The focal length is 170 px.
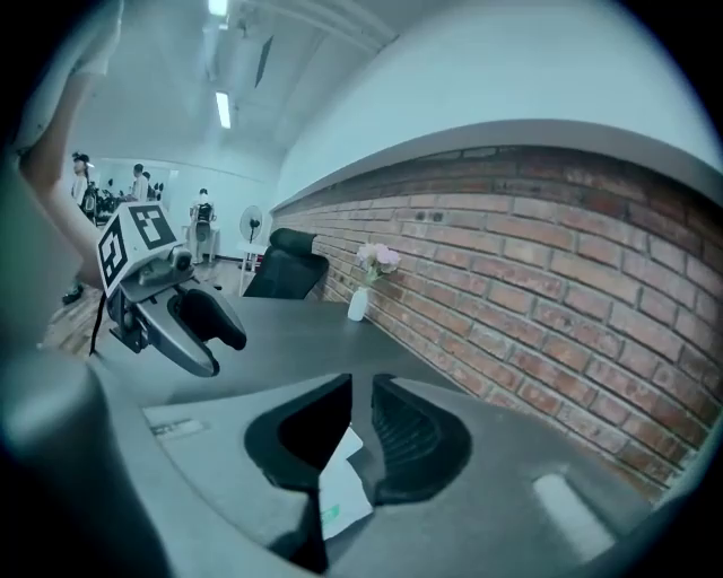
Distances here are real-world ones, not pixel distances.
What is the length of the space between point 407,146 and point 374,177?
0.347 metres

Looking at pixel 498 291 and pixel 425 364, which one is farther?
pixel 425 364

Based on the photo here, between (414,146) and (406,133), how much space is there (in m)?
0.056

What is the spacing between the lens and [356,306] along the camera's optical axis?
0.659 m

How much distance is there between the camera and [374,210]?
791 mm

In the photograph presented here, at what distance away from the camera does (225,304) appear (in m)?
0.191

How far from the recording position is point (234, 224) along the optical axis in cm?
336.4

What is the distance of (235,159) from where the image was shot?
2880 millimetres

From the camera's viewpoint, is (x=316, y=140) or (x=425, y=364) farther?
(x=316, y=140)

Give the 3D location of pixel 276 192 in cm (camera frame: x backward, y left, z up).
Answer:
(-328.8, 191.8, 213.9)

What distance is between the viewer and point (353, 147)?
762 millimetres

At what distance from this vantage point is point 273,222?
3608 mm

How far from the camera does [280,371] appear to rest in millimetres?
305

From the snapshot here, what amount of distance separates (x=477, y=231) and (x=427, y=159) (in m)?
0.382

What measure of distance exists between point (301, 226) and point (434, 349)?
1777 mm

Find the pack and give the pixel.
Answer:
[337,497]

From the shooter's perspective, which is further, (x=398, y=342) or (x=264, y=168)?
(x=264, y=168)

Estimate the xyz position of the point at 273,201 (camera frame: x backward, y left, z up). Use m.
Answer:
(-3.238, 1.915, 1.884)
